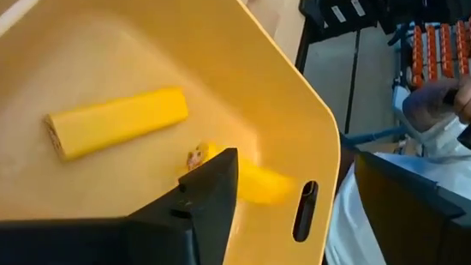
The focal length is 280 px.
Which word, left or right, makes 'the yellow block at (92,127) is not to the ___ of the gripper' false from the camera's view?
left
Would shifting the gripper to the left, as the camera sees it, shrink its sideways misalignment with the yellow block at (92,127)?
yes
